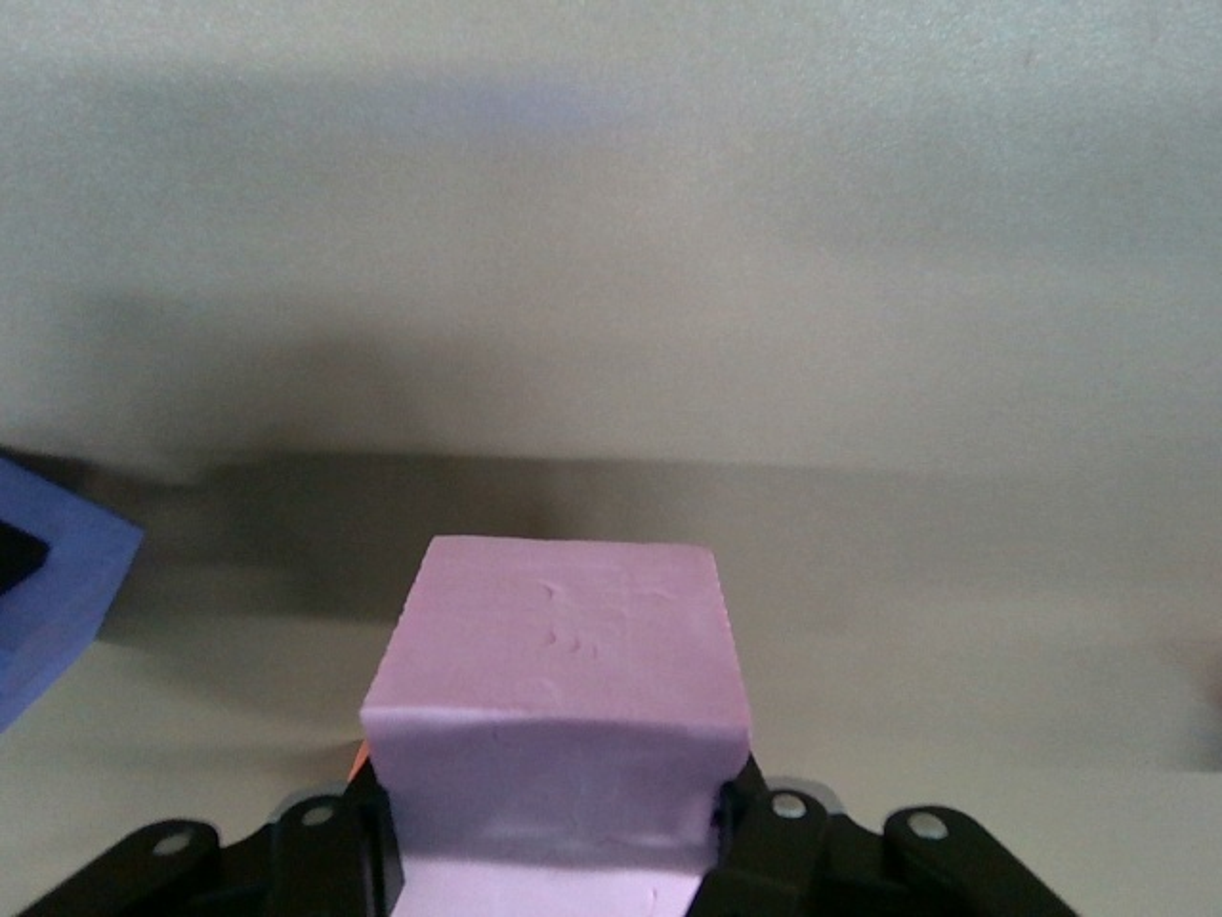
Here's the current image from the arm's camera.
Would it be wrong to deny that the bluish-purple block at (52, 612) is to the left of the pink block at (558, 721), from the camera's perspective?
[a] no [b] yes
[b]
Suppose I rotate this shot 90° clockwise to make it portrait. Will the pink block at (558, 721) sit lower or higher in the frame than the bluish-purple block at (52, 612)?
[a] lower [b] higher
[a]
